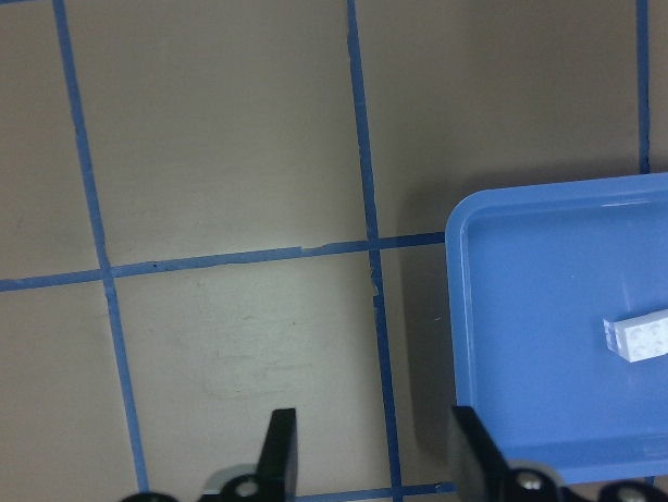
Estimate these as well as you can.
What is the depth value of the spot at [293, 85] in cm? 42.9 cm
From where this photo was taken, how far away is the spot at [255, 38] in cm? 42.4 cm
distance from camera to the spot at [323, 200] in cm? 44.2 cm
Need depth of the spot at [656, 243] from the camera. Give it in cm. 44.5 cm
